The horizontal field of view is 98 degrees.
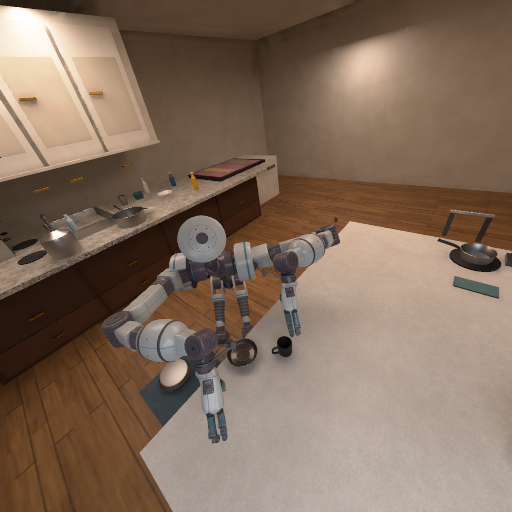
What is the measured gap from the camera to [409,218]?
354.2cm

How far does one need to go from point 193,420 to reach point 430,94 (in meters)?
5.50

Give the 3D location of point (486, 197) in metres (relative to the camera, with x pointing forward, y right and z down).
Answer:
(3.741, 3.903, -0.991)

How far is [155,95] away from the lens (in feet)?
12.55

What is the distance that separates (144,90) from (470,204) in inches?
224.82

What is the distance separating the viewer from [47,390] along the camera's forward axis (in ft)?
6.61

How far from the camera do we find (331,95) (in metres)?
4.67

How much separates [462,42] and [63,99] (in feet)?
17.62

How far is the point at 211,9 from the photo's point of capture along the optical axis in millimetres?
3094

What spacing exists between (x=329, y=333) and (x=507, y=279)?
115.4 centimetres

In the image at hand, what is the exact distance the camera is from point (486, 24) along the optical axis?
307.0 cm

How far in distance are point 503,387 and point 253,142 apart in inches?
245.02

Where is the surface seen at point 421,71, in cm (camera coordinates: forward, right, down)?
(368.2, 275.8, -307.5)

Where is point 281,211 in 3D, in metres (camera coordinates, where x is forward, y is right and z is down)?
(4.443, 0.513, -0.895)

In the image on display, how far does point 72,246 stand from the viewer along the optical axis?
6.976ft

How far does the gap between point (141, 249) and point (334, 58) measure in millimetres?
5050

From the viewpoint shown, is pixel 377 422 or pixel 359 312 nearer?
pixel 377 422

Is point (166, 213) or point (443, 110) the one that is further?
point (443, 110)

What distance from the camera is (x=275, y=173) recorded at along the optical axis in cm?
495.6

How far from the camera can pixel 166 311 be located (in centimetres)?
261.8

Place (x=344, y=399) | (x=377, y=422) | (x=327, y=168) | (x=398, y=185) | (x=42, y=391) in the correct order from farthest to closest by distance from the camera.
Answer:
(x=327, y=168), (x=398, y=185), (x=42, y=391), (x=344, y=399), (x=377, y=422)

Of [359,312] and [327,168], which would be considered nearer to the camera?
[359,312]

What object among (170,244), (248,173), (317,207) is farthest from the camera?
(317,207)
